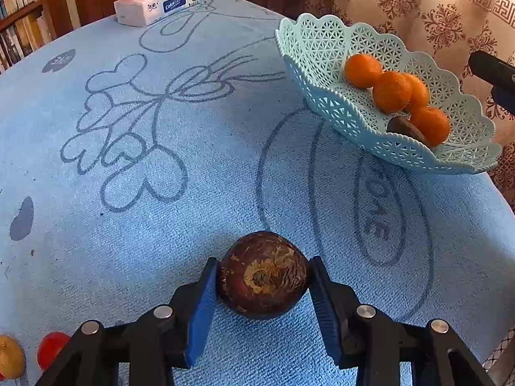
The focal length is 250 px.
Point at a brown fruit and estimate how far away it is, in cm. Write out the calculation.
Position in the image: (263, 273)
Edge pixels: (228, 249), (295, 302)
Span in the image = √((295 − 228)² + (302 − 249)²) = 85 px
Physical span ≈ 3.7 cm
Distance = focal length × physical span / span in the image = 250 × 3.7 / 85 = 10.9 cm
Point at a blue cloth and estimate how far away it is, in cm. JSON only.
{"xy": [121, 156], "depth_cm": 16.4}
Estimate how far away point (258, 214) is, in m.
0.15
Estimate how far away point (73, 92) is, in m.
0.20
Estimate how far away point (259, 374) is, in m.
0.10
